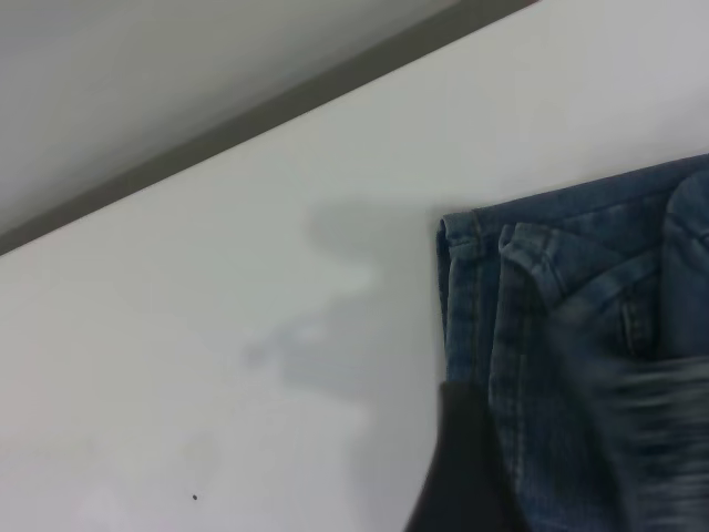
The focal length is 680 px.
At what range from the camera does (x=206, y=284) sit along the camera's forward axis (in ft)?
1.148

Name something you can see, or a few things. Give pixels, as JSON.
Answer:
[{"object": "pants", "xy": [576, 331]}]

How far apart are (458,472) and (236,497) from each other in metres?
0.258

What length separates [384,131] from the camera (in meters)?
0.356

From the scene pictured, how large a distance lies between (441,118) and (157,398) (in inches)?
8.01

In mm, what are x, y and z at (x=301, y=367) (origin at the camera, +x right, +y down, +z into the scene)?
(-30, 47, 339)

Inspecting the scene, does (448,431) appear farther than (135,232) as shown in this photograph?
No

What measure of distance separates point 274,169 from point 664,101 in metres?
0.201

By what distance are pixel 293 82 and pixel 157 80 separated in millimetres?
92

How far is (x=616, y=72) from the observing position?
0.349 metres

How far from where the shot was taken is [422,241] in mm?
344

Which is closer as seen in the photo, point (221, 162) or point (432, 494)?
point (432, 494)

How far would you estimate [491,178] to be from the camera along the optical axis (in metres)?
0.346

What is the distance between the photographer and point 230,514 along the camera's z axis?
327 mm

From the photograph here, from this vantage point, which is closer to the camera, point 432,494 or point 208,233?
point 432,494

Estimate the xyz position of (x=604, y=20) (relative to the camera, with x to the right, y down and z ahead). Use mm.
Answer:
(126, -132, 356)

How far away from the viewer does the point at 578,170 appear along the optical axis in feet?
1.123

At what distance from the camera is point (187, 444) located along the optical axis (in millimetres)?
336
